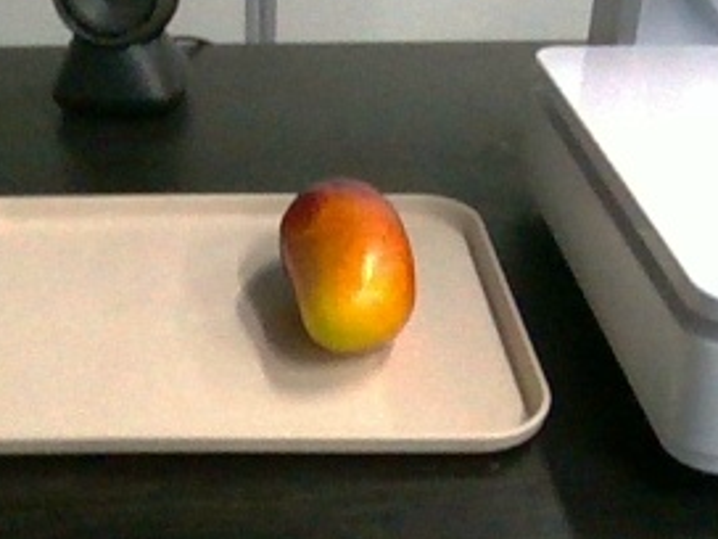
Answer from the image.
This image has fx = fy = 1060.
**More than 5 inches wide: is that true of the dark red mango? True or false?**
false

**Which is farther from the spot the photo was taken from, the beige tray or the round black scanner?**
round black scanner

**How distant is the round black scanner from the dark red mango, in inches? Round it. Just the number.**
14

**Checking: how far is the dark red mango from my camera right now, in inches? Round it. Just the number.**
18

